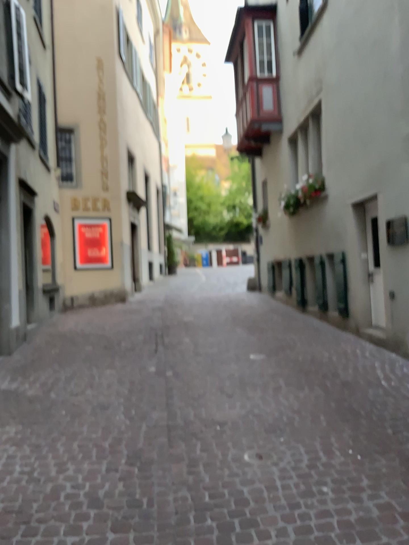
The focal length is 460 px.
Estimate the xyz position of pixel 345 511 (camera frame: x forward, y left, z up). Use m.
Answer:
(2.40, -0.73, -1.26)

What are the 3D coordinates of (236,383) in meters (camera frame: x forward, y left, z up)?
(4.64, -0.31, -1.13)

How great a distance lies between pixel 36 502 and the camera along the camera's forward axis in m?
2.58

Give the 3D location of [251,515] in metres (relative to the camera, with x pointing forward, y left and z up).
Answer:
(2.43, -0.24, -1.29)

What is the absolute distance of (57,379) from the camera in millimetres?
4816

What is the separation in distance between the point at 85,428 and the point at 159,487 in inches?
44.1

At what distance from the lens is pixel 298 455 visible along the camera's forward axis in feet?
9.98

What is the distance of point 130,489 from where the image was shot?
2730mm

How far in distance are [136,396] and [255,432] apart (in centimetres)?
137

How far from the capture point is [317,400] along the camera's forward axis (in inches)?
159

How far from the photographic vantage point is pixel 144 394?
443 centimetres

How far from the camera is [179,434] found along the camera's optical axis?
138 inches

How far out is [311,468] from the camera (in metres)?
2.86

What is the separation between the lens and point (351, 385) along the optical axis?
4332 mm

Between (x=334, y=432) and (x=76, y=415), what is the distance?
2102mm
